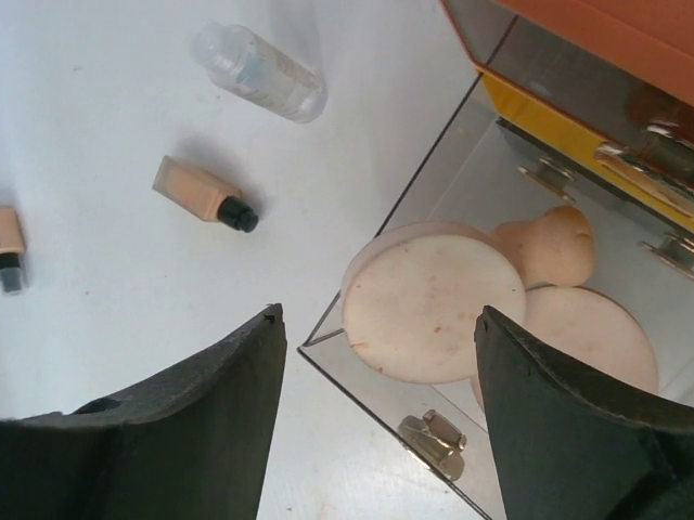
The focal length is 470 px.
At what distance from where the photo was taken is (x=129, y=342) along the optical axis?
0.470m

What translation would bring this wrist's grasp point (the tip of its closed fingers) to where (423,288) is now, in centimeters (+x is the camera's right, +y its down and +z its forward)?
(2.3, -0.4, 5.8)

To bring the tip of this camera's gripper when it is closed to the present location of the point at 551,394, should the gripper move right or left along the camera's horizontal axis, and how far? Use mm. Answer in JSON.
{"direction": "right", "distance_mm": 25}

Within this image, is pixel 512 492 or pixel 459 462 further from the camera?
pixel 459 462

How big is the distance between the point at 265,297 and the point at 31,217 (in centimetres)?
30.6

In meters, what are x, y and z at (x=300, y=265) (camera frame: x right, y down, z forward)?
(-0.037, 0.005, 0.387)

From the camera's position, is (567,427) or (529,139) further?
(529,139)

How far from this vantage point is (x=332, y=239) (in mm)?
374

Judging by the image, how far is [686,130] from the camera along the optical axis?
115mm

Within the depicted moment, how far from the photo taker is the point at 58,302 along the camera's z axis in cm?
51.3

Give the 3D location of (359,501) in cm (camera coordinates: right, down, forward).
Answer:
(1.0, 19.1, 36.9)

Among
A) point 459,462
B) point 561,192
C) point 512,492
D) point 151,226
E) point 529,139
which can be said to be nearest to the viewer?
point 512,492

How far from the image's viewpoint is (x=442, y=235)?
7.68 inches

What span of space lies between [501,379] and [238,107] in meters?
0.362

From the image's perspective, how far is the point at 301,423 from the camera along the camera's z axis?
390mm

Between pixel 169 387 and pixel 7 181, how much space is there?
58.1cm

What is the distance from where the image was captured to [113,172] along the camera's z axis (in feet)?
1.557

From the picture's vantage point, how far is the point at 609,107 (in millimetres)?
133

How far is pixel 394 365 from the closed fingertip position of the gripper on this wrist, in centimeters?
8.7

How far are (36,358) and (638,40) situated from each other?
23.90 inches

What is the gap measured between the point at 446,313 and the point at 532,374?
4.82 inches

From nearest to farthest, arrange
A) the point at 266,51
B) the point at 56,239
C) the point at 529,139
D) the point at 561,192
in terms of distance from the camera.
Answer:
the point at 529,139
the point at 561,192
the point at 266,51
the point at 56,239

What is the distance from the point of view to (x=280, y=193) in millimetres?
394

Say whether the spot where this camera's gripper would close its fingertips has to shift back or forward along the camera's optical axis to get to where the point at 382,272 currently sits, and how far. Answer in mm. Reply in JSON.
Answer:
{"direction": "forward", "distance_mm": 56}

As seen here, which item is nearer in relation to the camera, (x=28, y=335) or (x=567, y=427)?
(x=567, y=427)

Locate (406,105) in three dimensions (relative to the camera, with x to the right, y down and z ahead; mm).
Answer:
(45, -115, 346)

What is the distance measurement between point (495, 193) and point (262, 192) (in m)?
0.192
